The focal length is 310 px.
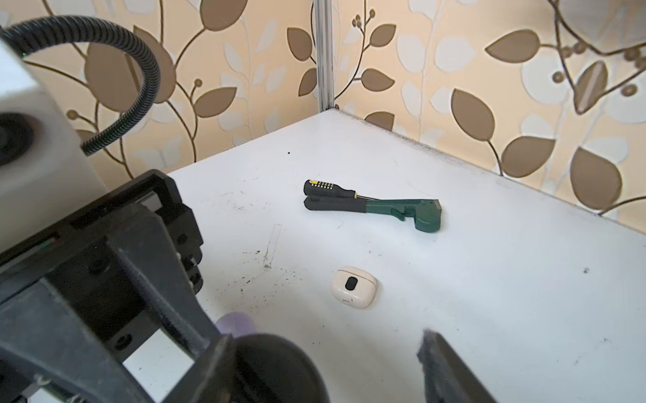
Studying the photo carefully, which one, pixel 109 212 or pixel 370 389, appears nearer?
pixel 109 212

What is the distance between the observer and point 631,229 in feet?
1.517

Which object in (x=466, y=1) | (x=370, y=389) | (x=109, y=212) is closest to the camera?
(x=109, y=212)

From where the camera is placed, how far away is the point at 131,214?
0.459 ft

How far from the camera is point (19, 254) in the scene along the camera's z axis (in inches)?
5.00

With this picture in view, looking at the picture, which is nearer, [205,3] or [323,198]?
[323,198]

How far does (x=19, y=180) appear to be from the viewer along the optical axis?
9.2 centimetres

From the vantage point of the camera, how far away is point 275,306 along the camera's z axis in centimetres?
39.6

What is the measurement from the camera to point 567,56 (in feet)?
1.499

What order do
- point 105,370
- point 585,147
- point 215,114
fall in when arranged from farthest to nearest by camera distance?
point 215,114 → point 585,147 → point 105,370

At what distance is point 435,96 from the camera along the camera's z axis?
651 mm

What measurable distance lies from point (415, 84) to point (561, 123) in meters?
0.287

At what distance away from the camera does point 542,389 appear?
31.1cm

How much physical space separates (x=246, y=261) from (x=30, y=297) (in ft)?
1.130

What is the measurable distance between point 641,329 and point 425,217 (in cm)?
25.8

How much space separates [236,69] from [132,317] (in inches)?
26.03

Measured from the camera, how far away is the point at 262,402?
102mm

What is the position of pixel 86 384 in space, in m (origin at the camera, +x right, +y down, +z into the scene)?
(-0.074, 0.053, 0.103)

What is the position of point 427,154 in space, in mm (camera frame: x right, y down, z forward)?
(228, -97, 659)

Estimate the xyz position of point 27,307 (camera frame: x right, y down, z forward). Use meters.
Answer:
(-0.100, 0.033, 0.110)

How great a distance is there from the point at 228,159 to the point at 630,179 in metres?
0.709

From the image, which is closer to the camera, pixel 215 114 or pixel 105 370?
pixel 105 370

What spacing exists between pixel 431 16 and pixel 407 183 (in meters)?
0.319
